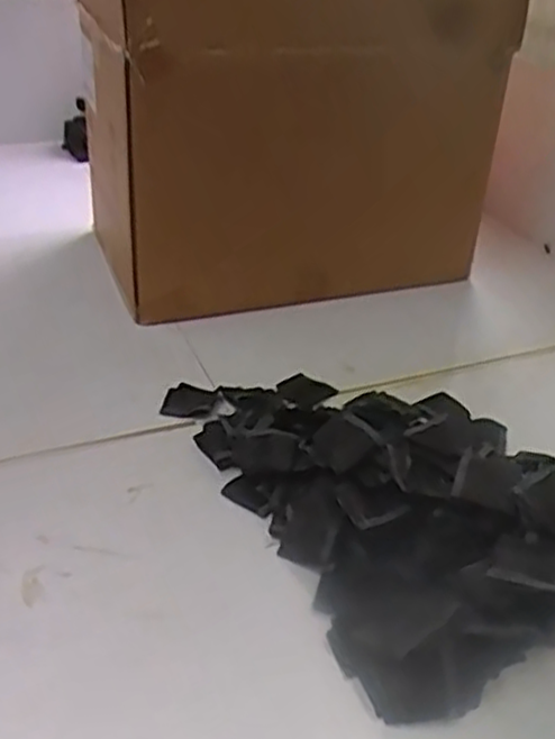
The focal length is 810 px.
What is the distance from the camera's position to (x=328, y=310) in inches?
41.82

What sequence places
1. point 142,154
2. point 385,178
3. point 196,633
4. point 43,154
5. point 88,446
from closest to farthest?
point 196,633 → point 88,446 → point 142,154 → point 385,178 → point 43,154

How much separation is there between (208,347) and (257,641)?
1.652 feet

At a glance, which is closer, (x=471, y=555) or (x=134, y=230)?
(x=471, y=555)

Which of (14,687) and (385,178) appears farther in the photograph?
(385,178)

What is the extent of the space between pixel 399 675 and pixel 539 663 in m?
0.108

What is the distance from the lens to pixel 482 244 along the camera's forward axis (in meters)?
1.160

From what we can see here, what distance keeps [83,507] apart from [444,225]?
58.9 centimetres

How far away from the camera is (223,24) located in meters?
0.823

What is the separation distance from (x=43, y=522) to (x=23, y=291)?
0.598 metres

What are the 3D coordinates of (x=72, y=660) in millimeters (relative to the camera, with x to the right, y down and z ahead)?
(-140, 200, 564)

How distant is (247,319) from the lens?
1038 millimetres

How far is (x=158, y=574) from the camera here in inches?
25.04

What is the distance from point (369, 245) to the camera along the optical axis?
1005mm

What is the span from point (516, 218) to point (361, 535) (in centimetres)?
70.2

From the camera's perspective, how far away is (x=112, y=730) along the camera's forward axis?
20.50 inches

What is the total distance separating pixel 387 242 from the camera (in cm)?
101.3

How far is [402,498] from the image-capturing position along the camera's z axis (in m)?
0.636

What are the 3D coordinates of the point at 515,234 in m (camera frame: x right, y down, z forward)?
(0.349, -0.199, 1.175)

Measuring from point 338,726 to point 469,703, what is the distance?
0.290ft

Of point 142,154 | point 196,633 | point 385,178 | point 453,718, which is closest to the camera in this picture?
point 453,718

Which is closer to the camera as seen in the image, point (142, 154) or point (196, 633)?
point (196, 633)

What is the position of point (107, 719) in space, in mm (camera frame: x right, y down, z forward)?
(-109, 225, 528)
